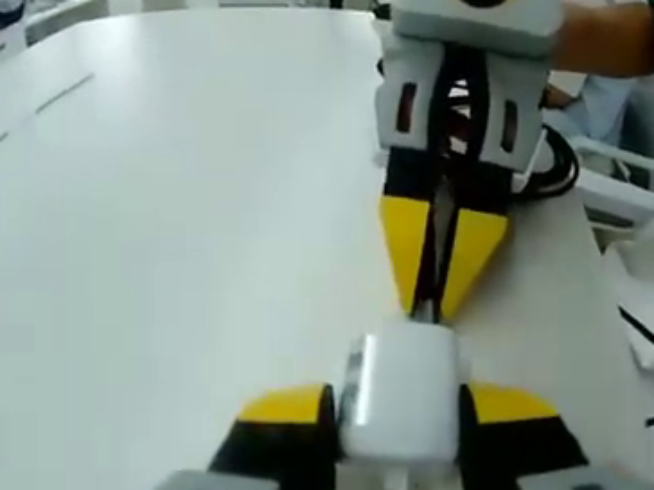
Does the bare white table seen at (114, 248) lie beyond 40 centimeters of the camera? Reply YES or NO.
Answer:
NO.
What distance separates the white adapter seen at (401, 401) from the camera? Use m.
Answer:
0.101
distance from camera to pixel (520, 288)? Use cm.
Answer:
17.2
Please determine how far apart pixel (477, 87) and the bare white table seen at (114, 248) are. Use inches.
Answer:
8.5
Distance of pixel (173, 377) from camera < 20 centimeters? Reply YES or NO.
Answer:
YES.
